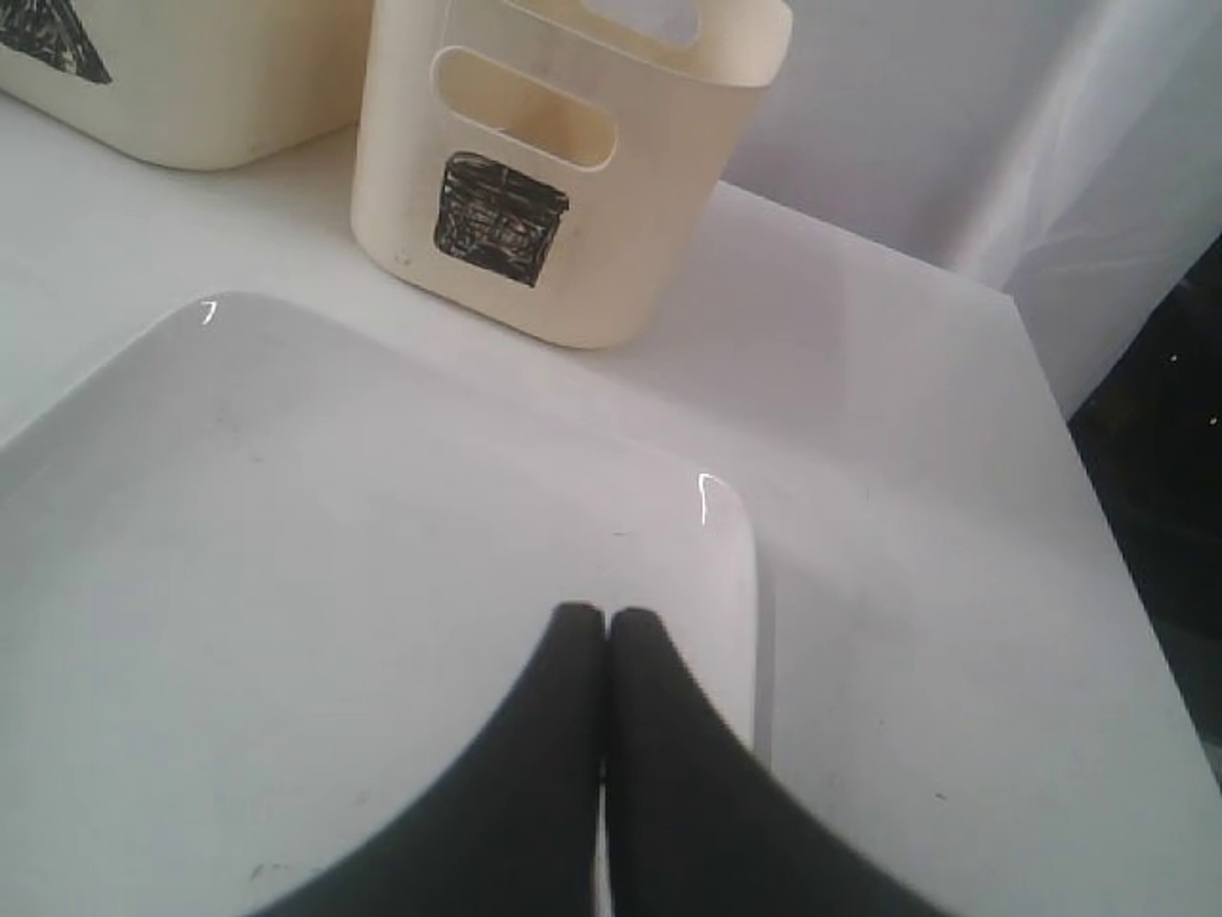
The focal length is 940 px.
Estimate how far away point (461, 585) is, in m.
0.34
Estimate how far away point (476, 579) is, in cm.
33.9
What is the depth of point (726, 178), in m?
0.75
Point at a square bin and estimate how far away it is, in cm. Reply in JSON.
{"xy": [552, 174], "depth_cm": 40.6}
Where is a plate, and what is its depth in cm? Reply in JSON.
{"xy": [289, 574], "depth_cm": 31.5}
